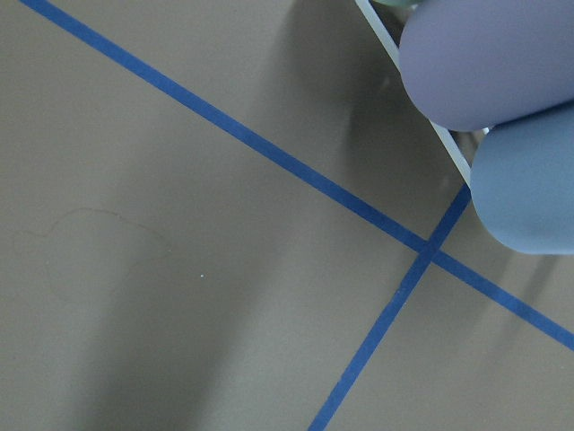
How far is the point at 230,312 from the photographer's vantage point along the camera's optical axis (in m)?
0.28

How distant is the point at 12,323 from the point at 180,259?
0.406ft

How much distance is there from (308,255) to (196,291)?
0.08 meters

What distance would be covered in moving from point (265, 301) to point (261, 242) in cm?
4.0

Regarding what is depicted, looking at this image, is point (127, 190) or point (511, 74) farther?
point (127, 190)

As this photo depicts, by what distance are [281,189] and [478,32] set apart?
14.8 centimetres

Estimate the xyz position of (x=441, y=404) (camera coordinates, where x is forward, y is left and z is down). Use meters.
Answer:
(0.284, -0.106, 0.131)

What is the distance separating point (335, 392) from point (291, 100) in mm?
201

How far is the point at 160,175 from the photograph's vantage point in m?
0.28

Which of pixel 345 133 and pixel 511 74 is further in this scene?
pixel 345 133

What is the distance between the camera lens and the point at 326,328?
282 millimetres

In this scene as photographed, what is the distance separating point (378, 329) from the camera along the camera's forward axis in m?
0.28

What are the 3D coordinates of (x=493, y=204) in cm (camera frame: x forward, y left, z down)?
(20.7, -10.3, -0.5)

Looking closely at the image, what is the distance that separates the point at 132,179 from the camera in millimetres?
279

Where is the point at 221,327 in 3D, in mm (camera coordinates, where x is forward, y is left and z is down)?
(282, 44, 77)

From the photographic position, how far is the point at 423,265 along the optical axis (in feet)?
0.92

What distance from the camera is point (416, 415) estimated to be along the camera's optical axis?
285 millimetres

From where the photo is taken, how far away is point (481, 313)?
282 millimetres

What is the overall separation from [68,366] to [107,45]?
21.9cm

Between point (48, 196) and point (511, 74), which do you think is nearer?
point (511, 74)

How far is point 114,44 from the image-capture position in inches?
10.87
